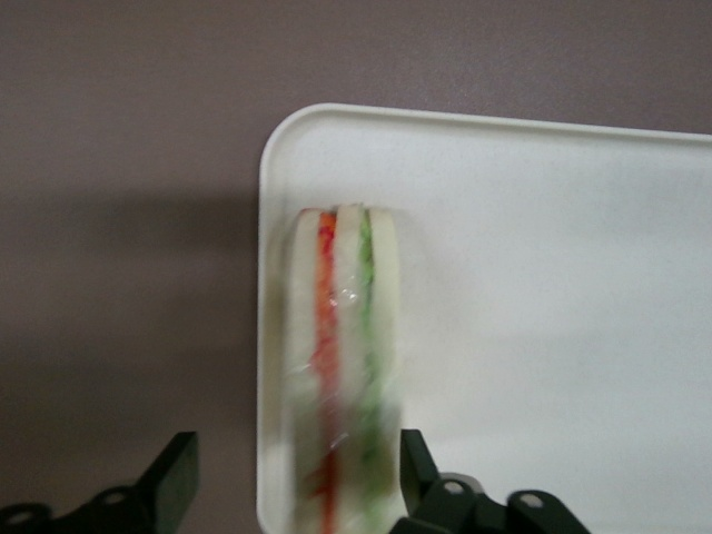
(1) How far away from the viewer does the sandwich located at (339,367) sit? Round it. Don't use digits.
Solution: sixteen centimetres
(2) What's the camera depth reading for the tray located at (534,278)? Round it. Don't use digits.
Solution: twenty-four centimetres
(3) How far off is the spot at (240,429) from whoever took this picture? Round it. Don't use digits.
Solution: twenty-six centimetres
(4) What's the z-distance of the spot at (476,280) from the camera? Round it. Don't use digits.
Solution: twenty-four centimetres
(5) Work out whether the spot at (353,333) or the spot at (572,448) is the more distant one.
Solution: the spot at (572,448)
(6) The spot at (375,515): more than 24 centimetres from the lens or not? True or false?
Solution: false
